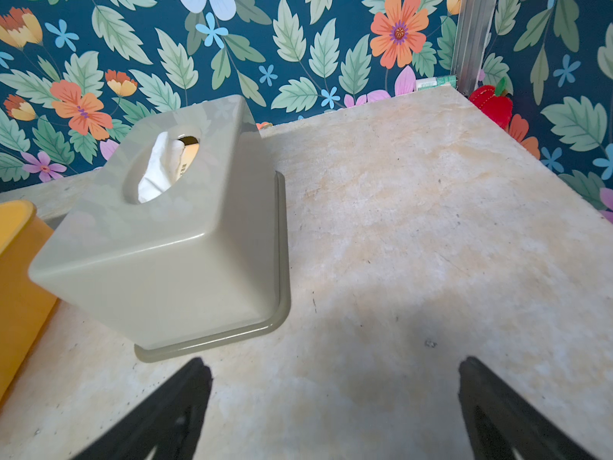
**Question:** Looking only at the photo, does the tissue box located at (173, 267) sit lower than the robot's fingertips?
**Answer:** no

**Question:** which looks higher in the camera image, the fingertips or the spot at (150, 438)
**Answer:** the fingertips

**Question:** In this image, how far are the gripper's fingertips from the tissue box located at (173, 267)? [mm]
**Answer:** roughly 103 mm

